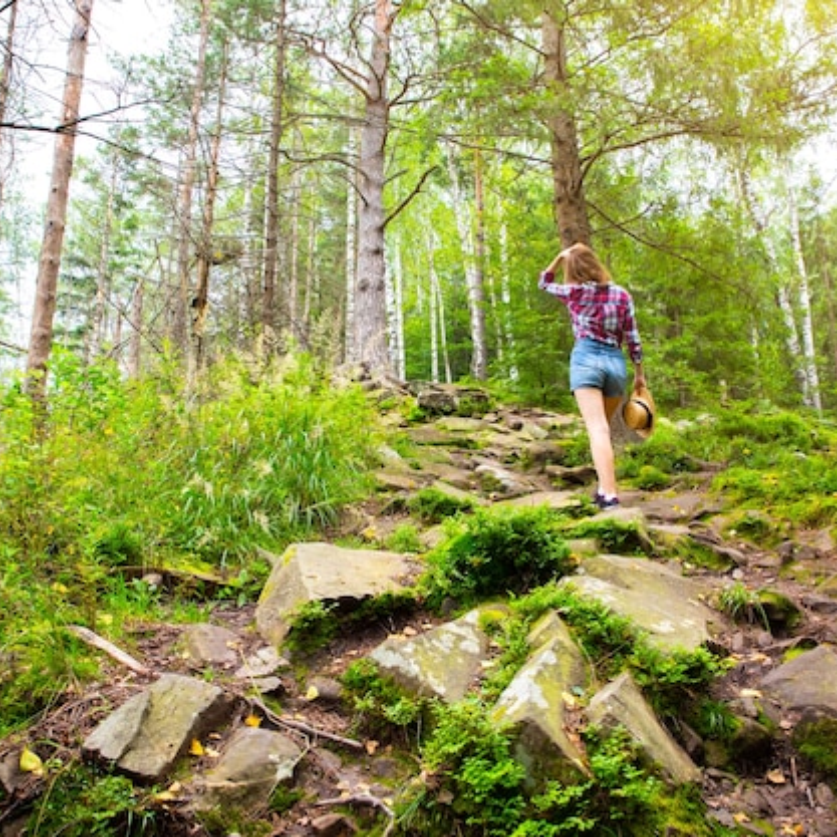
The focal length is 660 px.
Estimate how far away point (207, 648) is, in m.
3.11
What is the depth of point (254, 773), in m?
2.26
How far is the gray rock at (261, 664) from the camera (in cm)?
299.4
